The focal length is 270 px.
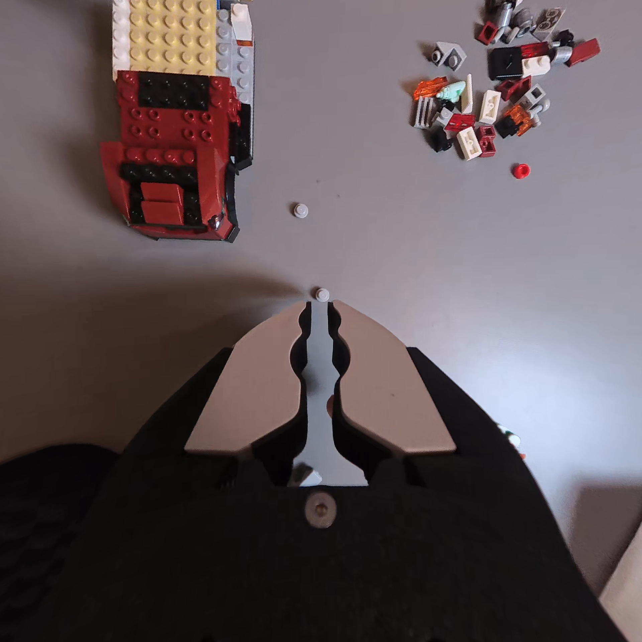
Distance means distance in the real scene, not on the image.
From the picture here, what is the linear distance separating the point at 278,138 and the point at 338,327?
12.2cm

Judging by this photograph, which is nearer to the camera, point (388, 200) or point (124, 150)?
point (124, 150)

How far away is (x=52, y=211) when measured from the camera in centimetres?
15.1

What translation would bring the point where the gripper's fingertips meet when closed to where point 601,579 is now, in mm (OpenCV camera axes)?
(181, 175, 29)

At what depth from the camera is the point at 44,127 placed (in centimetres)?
14.9

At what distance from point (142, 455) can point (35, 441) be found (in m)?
0.160

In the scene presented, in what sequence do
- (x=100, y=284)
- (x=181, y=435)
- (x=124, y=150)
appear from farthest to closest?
(x=100, y=284)
(x=124, y=150)
(x=181, y=435)

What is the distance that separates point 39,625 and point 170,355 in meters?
0.128

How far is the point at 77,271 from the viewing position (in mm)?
153

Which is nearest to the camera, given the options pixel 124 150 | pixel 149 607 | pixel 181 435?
pixel 149 607

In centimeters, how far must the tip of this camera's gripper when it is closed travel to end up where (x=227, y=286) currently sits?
5.7

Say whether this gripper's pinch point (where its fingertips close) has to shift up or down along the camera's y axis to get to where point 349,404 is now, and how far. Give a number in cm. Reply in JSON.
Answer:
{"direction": "down", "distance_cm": 3.1}

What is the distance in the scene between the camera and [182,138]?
12.8cm

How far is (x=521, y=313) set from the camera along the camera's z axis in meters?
0.165

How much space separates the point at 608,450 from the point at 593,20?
261 mm

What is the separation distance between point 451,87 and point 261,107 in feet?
0.353

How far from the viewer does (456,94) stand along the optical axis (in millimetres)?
154

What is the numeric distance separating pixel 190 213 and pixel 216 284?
44 mm

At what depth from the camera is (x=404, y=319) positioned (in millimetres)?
162

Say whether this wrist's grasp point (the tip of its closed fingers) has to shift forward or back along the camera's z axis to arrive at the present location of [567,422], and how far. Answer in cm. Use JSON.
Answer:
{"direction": "forward", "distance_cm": 2.5}

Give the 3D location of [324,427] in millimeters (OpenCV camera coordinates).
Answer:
(2, 64, 163)

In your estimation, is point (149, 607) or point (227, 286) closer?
point (149, 607)

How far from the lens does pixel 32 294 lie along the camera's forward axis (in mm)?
152

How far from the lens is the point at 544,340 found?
6.55 inches

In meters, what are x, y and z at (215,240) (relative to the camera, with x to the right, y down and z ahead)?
(-0.061, -0.046, 0.155)

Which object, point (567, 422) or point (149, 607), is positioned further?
point (567, 422)

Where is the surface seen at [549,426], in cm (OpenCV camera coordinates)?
(14.3, 6.6, 16.9)
